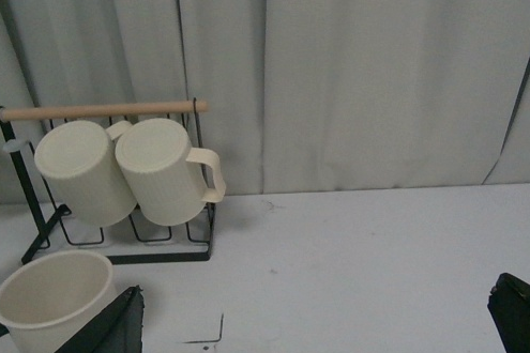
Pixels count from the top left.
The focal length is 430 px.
> Estimate the sideways and vertical offset of the cup from the gripper's line of sight. A rough figure will do. Spell it out.
left twenty-one centimetres / down twenty-three centimetres
> gripper pushed 50 centimetres where it points... still short of the cup? Reply YES or NO.
NO
